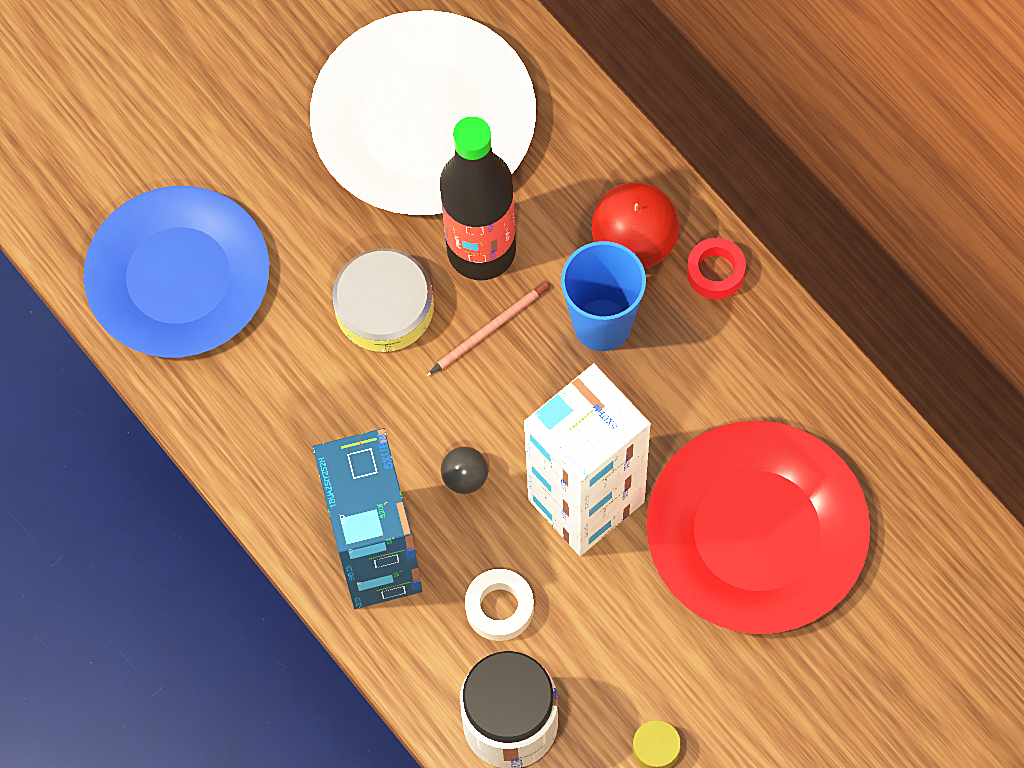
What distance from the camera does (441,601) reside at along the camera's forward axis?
7.532 feet

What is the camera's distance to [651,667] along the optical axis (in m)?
2.272

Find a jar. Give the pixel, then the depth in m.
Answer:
(509,710), 2.162 m

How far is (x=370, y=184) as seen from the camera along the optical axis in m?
2.413

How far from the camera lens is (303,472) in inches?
92.03

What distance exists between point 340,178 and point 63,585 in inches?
31.41

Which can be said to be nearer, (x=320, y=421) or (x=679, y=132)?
(x=320, y=421)

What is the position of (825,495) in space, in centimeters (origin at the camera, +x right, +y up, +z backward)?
(26.1, -9.3, -231.1)

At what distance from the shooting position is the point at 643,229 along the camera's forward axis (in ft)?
7.665

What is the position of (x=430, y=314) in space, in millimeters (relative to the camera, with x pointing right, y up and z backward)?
(-70, 59, -2366)

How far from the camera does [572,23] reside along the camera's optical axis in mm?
2953

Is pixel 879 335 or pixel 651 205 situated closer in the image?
pixel 651 205

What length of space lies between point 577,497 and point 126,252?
49.7 centimetres

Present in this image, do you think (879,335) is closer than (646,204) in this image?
No

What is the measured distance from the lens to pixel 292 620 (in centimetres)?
299.2

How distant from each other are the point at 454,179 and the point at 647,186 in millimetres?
197

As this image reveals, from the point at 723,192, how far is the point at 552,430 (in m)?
0.819

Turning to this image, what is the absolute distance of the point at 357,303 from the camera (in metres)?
2.352
